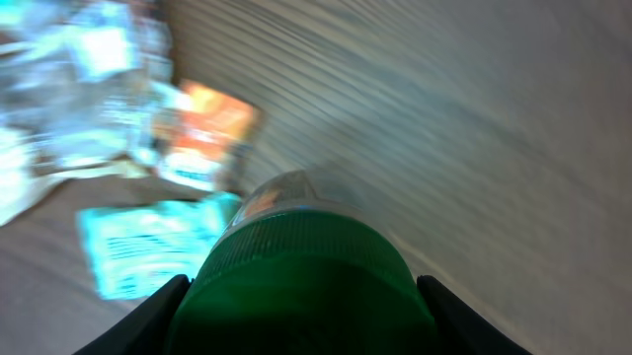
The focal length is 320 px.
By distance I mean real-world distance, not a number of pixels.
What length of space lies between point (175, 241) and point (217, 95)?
0.113 meters

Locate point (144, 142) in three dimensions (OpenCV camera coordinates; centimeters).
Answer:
(-12.4, -2.5, 23.5)

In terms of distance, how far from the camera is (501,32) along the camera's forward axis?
0.761 feet

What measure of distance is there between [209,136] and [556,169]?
25.5 centimetres

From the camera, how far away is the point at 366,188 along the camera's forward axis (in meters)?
0.250

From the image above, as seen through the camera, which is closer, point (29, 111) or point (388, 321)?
point (388, 321)

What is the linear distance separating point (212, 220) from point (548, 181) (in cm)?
25.1

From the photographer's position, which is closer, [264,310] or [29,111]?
[264,310]

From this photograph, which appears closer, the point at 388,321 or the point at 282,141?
the point at 388,321

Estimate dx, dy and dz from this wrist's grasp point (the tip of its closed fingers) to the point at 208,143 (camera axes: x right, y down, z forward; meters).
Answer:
(-0.073, -0.058, 0.130)

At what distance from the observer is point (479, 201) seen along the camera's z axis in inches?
9.58

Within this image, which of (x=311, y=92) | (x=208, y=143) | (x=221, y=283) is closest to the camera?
(x=221, y=283)

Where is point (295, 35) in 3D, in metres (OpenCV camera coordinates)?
(-0.013, -0.108, 0.245)

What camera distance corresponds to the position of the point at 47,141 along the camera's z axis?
0.232m

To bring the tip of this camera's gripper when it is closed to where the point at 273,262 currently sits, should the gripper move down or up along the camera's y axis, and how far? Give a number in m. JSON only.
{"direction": "up", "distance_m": 0.018}

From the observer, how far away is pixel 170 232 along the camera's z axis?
24.0cm

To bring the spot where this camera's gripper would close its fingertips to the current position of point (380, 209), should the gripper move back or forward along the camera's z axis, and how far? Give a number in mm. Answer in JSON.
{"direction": "forward", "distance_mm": 155}

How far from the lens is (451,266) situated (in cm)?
24.9

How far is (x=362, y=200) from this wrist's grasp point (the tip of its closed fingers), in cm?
16.2

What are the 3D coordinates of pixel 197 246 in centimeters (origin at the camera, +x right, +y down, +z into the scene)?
(-8.7, 5.2, 23.9)

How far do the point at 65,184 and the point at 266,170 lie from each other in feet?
0.577

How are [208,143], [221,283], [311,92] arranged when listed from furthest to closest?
[311,92]
[208,143]
[221,283]

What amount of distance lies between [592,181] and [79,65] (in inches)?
15.19

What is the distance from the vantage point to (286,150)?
0.828 ft

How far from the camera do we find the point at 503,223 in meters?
0.243

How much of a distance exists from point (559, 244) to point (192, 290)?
27.6cm

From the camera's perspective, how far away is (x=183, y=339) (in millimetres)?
66
